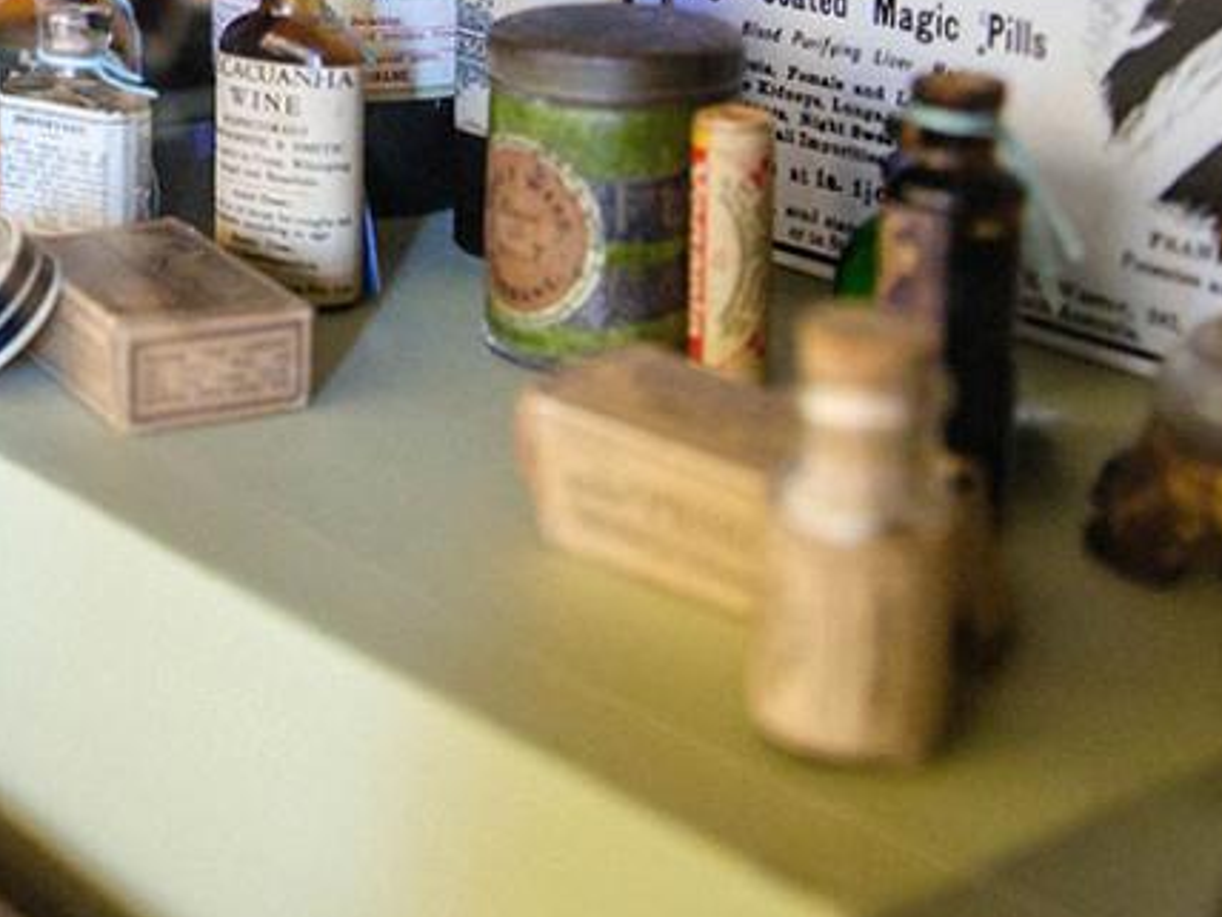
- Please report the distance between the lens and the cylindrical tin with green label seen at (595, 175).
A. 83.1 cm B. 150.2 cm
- A. 83.1 cm
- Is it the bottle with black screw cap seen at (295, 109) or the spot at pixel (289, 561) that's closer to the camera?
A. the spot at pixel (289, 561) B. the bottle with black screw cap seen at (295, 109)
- A. the spot at pixel (289, 561)
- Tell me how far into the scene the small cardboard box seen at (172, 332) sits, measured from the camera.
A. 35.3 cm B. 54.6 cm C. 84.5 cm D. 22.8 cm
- C. 84.5 cm
